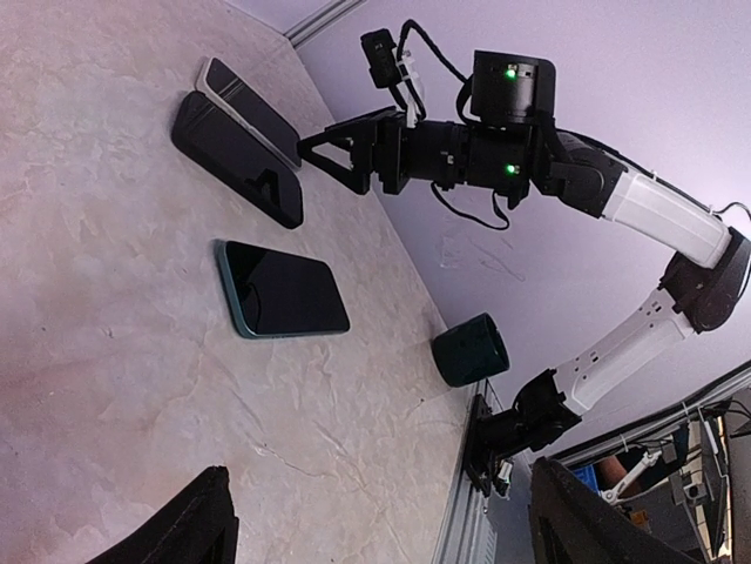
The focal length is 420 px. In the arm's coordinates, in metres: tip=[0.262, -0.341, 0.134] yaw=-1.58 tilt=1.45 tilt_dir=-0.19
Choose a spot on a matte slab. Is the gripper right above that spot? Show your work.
Matte slab: pixel (236, 159)
Spot straight below the gripper: (141, 531)
Offset right in the image ≈ -0.050 m, ignoring height (the point only appears right of the landing spot because of the viewpoint)
Offset up in the image ≈ 0.280 m
Image right, in the arm's axes = (cos(yaw), sin(yaw)) = (cos(-1.58), sin(-1.58)) = (-0.009, -1.000)
Image up, in the arm's axes = (-sin(yaw), cos(yaw)) = (1.000, -0.009)
Move = offset right × image right + offset up × image up = -0.050 × (-0.009, -1.000) + 0.280 × (1.000, -0.009) = (0.280, 0.047) m
Target = tip + move = (0.262, -0.341) + (0.280, 0.047) = (0.542, -0.294) m
Distance to move = √(0.280² + 0.047²) = 0.284 m
Lined up (within 0.02 m)? 0.284 ≥ 0.02, so no
